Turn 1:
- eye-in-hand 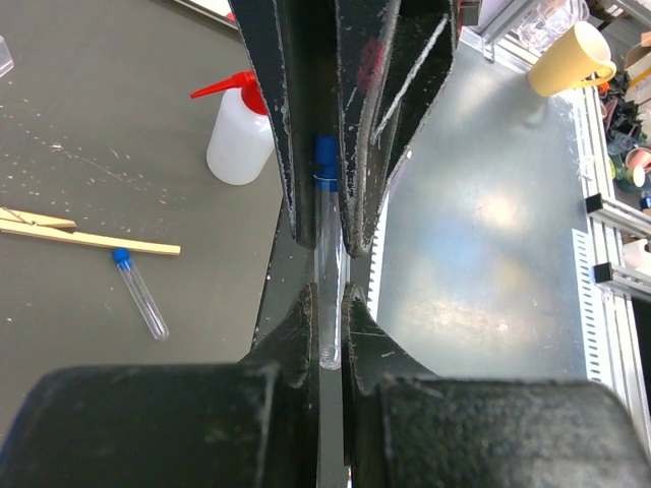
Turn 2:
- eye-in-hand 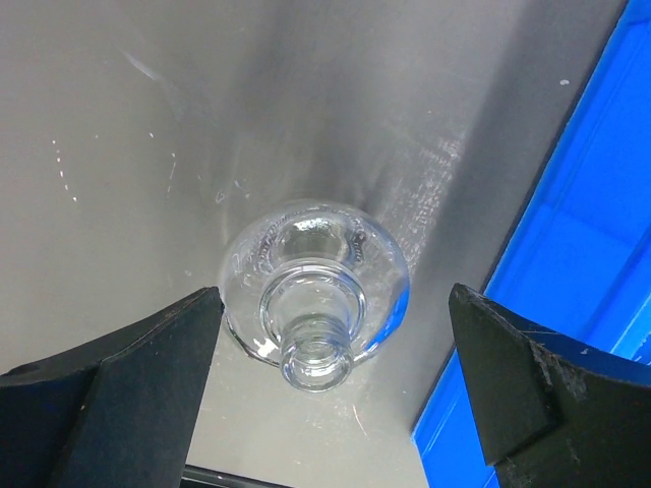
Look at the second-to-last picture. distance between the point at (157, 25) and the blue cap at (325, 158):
0.432m.
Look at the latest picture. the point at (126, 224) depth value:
0.190m.
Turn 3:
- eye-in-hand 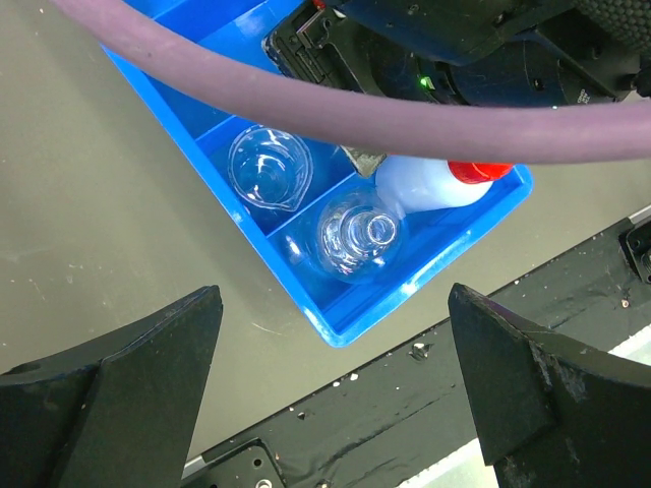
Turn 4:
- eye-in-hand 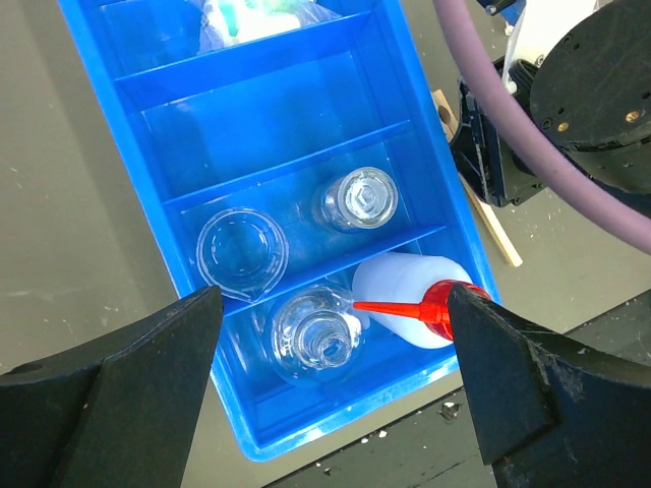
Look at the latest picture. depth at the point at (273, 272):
0.267m.
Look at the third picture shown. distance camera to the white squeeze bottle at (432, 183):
0.262m.
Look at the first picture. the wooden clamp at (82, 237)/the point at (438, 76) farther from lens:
The wooden clamp at (82, 237).
